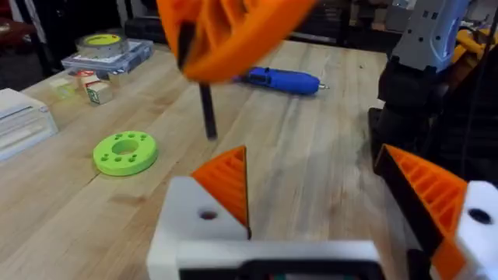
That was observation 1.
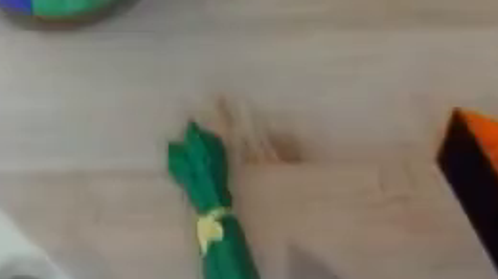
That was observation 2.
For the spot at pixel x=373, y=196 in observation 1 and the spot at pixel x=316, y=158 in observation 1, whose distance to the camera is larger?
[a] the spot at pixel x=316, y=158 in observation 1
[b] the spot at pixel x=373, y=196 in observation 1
a
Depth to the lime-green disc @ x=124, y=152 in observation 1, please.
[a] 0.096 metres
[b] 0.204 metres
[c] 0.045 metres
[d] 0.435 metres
d
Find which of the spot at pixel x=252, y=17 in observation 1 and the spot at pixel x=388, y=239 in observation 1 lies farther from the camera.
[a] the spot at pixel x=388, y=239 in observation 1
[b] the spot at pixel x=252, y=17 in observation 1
a
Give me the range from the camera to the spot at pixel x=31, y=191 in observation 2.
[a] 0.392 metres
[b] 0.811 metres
a
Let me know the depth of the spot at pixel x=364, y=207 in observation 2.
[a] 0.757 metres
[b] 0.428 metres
b
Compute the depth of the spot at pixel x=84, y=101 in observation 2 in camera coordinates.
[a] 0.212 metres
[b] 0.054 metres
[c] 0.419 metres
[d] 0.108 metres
c
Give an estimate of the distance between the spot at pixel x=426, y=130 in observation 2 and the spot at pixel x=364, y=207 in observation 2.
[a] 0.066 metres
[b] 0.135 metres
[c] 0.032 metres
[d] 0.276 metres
a
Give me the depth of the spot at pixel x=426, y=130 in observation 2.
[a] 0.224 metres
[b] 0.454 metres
b
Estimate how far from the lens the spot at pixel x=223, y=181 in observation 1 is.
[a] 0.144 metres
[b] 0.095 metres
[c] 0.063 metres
a
